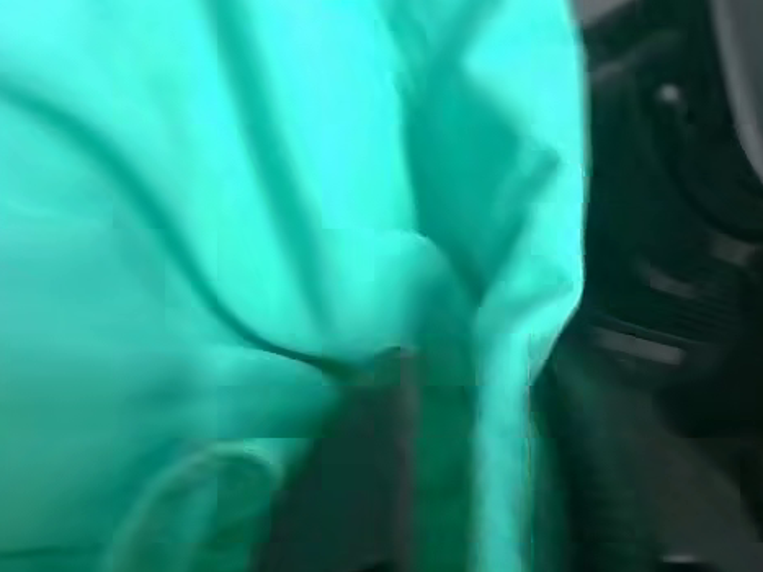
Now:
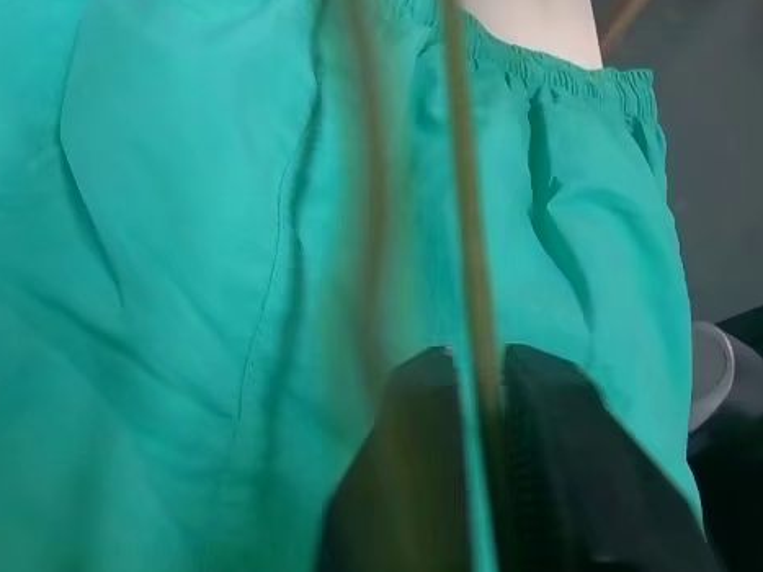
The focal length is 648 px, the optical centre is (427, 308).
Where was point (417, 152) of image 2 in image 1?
out of view
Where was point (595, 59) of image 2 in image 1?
out of view
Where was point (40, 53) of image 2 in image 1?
out of view
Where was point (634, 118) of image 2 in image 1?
out of view
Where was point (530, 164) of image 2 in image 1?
out of view
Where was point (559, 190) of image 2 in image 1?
out of view
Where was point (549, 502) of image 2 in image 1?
on the gripper
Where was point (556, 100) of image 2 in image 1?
out of view
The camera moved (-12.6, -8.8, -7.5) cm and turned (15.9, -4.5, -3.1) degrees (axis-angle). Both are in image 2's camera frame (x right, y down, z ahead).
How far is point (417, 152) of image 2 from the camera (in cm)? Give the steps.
Same point in image 1: out of view, so can't triangulate
Depth by eye ≈ 18.3 cm
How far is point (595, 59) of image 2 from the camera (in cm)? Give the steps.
Same point in image 1: out of view, so can't triangulate
Depth by eye ≈ 31.7 cm
